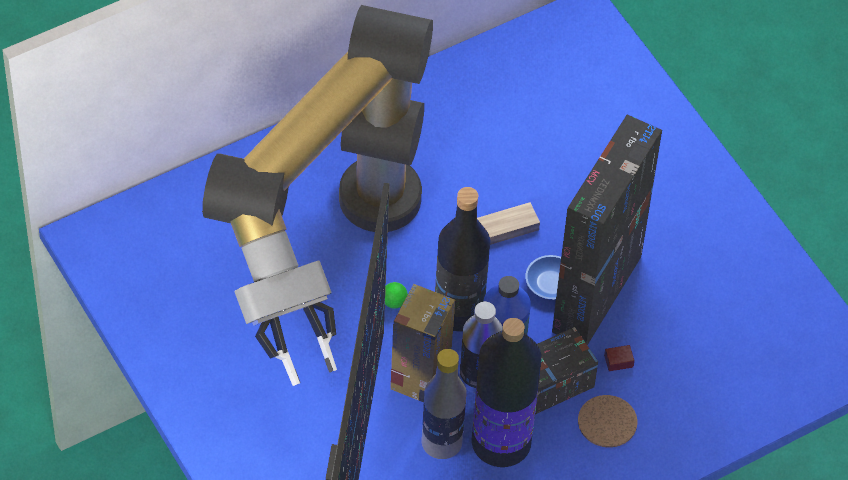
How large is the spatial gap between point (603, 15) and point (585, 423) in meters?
0.773

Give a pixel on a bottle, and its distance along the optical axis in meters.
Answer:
(506, 396), 4.210 meters

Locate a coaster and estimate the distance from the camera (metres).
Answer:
(607, 421), 4.418 metres

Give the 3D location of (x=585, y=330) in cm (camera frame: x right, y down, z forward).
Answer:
(24.0, 13.5, 445.5)

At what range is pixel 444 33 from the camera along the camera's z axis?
478.2 centimetres

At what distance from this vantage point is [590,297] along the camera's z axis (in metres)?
4.381

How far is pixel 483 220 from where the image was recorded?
4594 mm

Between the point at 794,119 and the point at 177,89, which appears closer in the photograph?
the point at 177,89

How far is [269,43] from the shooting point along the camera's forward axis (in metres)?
4.546

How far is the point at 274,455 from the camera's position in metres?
4.372

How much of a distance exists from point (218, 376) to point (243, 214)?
10.74 inches

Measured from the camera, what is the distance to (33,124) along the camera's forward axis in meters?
4.385

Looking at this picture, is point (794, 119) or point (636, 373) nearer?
point (636, 373)

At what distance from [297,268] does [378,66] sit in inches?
12.40

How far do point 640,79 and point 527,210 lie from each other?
0.332 meters

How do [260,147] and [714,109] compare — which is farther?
[714,109]

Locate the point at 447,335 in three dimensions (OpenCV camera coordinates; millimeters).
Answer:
(34, 139, 4354)

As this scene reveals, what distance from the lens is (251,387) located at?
4436 millimetres

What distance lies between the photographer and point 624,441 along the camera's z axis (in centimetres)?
440.0
